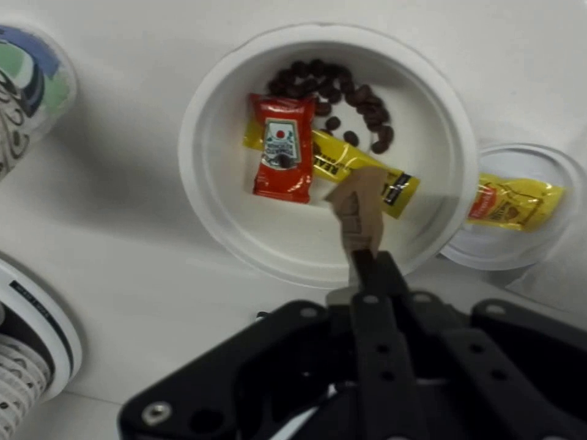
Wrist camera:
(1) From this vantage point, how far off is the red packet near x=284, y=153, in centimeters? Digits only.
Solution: 25.1
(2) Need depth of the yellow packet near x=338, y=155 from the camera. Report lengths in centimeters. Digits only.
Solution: 25.5
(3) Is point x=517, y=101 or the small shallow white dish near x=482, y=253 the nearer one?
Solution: point x=517, y=101
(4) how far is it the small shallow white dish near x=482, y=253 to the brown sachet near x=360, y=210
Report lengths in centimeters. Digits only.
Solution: 14.6
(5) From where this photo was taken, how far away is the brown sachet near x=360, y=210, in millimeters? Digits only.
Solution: 174
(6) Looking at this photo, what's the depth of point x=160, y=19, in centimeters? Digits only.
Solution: 24.4
